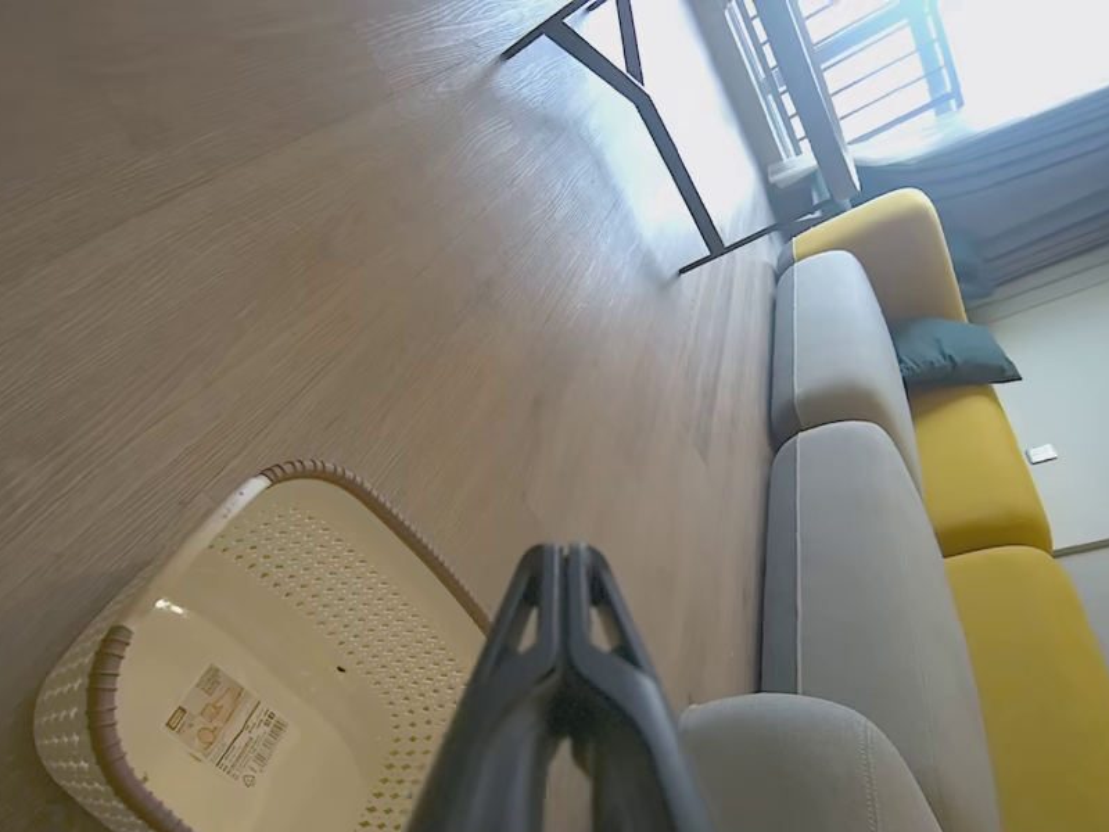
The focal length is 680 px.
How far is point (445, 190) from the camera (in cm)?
94.5
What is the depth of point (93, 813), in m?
0.381
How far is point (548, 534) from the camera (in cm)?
91.0
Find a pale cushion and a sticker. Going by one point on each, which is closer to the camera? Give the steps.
Pale cushion: at (862, 635), depth ~ 125.0 cm
Sticker: at (229, 730), depth ~ 48.2 cm
Comparison: 48.2 < 125.0
Answer: sticker
